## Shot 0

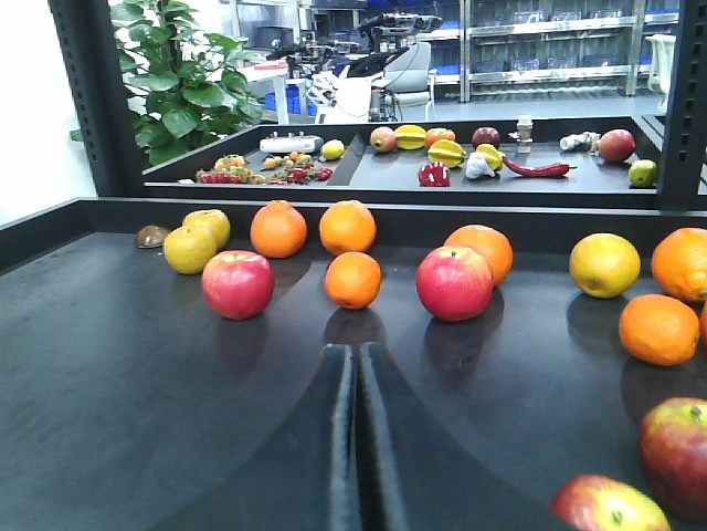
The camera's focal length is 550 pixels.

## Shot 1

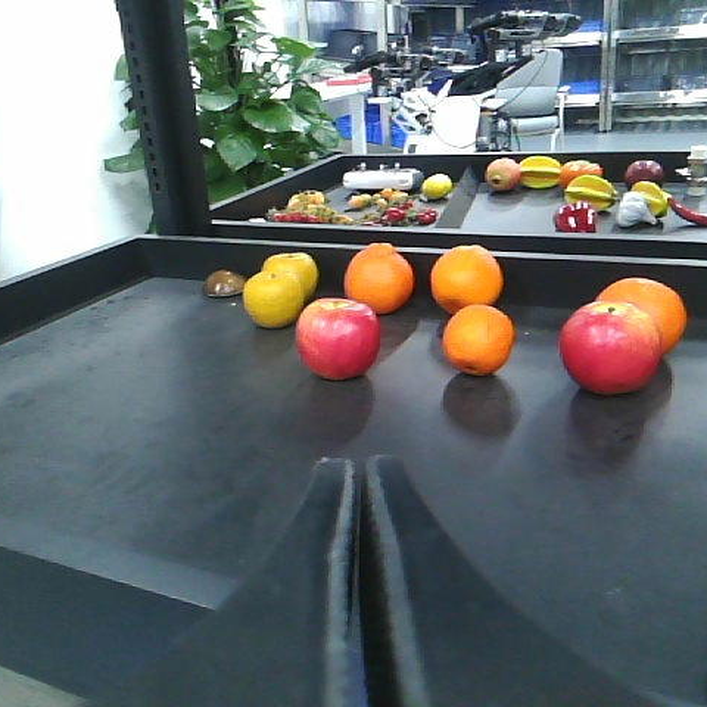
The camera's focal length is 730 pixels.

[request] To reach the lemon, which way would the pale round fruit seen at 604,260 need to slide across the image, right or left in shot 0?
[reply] Left
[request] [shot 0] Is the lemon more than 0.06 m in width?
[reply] Yep
